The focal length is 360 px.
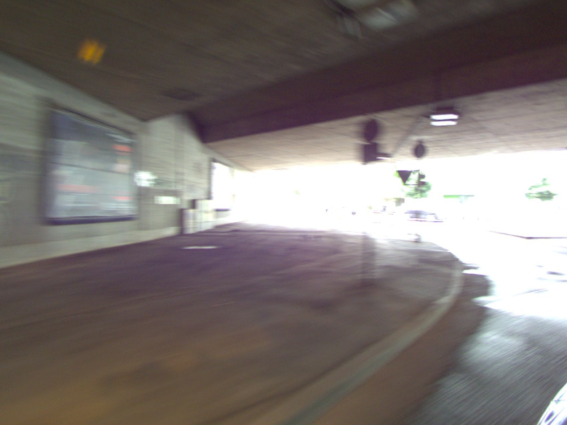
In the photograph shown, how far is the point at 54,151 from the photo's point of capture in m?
8.50

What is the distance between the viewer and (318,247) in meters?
11.2

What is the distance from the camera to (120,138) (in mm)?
11182

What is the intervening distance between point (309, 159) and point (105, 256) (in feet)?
51.8

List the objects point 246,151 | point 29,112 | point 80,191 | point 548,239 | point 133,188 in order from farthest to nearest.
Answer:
point 246,151 > point 548,239 > point 133,188 > point 80,191 > point 29,112

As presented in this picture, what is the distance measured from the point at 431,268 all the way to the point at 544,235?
38.9 ft

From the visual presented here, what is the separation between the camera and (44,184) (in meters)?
8.35

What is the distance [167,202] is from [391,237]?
950 centimetres

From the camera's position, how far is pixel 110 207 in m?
10.7

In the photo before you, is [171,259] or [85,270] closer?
[85,270]

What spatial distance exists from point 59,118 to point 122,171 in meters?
2.79

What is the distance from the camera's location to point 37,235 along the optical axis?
26.9ft

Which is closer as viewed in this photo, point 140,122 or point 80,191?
point 80,191

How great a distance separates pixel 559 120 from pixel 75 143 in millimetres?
15010

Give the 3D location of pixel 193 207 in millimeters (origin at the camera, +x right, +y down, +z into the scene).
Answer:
(-4151, -197, 16646)

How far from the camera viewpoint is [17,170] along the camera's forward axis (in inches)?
302

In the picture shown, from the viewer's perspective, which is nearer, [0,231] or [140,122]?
[0,231]

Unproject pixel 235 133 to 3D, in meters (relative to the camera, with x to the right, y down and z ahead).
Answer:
(-2.22, -3.53, 16.55)

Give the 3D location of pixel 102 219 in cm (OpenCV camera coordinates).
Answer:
(-519, 19, 1037)

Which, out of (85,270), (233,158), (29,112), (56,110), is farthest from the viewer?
(233,158)

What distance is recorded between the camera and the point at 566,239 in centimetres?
1578

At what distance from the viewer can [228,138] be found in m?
17.0

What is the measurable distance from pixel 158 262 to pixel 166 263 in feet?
0.56
